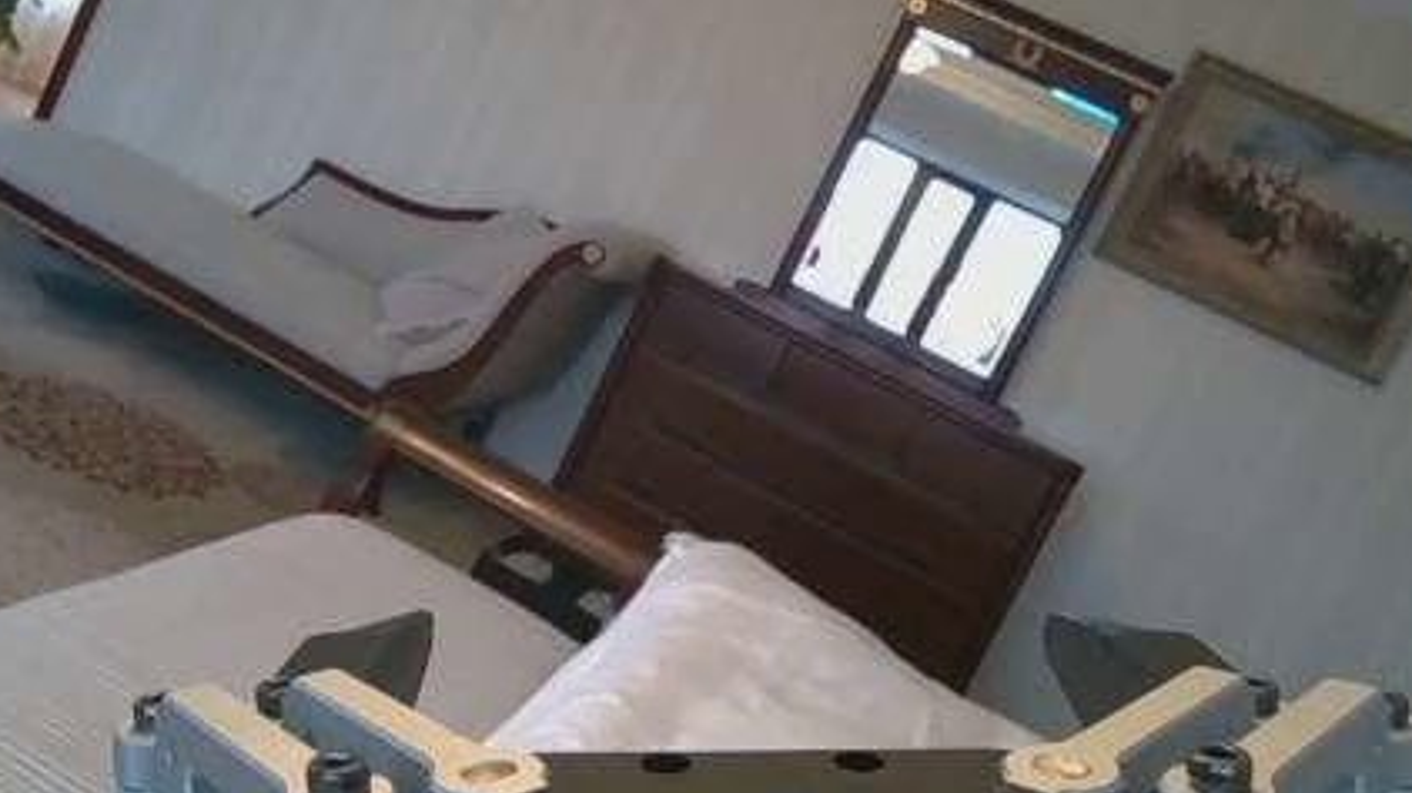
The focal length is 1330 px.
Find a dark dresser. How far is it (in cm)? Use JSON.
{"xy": [751, 426], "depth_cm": 330.9}
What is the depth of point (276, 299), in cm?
327.0
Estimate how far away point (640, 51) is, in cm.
383.2
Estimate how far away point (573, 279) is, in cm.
321.1
